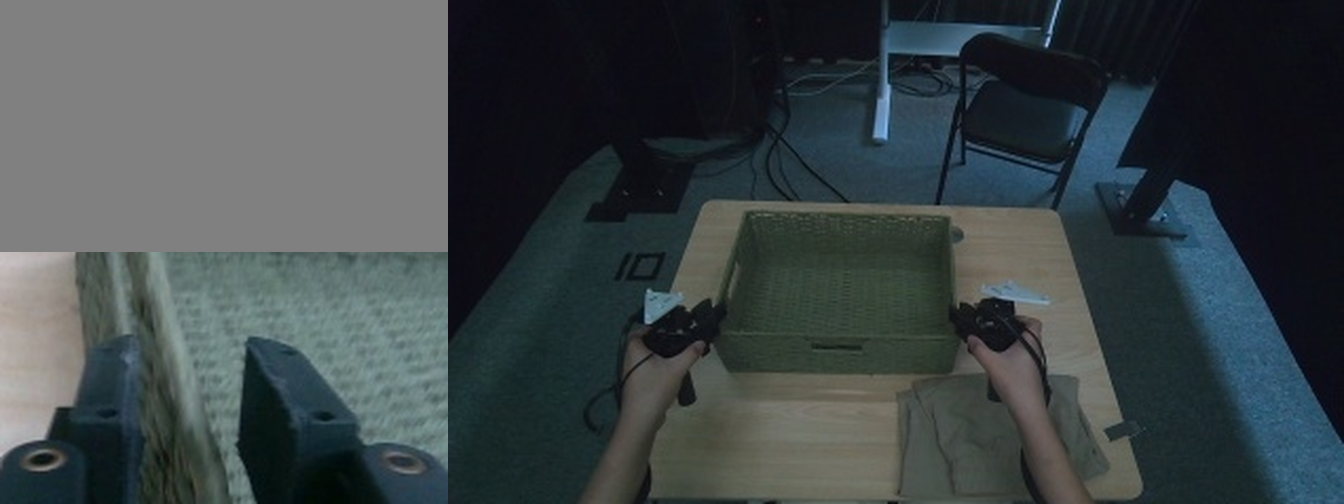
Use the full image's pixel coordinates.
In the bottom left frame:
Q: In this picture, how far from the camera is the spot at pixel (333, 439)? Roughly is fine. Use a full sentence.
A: In this image, the depth of the spot at pixel (333, 439) is roughly 82 mm.
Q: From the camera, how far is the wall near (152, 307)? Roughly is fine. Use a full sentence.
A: The camera is separated from the wall near (152, 307) by 119 mm.
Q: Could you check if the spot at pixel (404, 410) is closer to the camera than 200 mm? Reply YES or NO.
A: NO
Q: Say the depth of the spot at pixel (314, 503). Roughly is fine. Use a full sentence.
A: The distance between the lens and the spot at pixel (314, 503) is 85 mm.
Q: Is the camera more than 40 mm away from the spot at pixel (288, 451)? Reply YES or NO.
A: YES
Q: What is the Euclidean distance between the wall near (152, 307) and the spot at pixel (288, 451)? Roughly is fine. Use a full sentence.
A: The straight-line distance between the wall near (152, 307) and the spot at pixel (288, 451) is 53 mm.
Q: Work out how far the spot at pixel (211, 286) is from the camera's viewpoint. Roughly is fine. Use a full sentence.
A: Relative to the camera, the spot at pixel (211, 286) sits at a depth of 302 mm.
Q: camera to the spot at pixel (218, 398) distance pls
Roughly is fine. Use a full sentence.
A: The photo places the spot at pixel (218, 398) at a depth of 250 mm.
